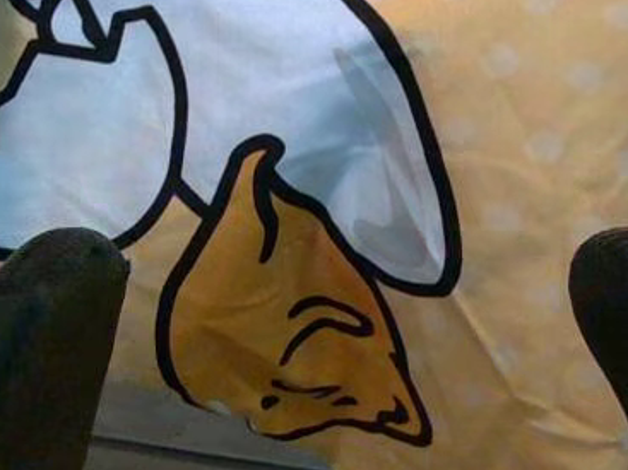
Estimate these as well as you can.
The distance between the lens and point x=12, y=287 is 7.7 centimeters.
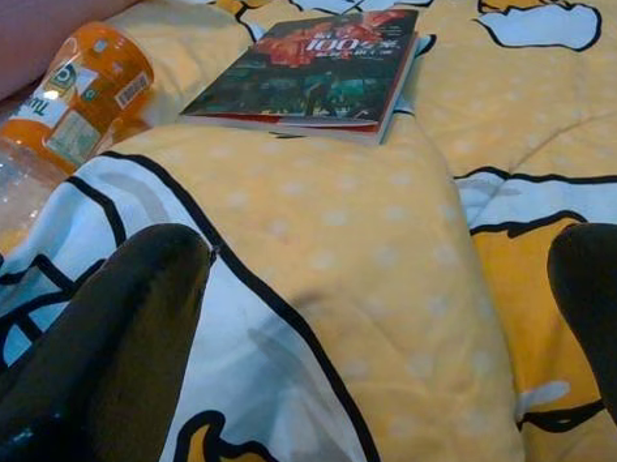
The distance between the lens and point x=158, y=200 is 28.6 centimeters.
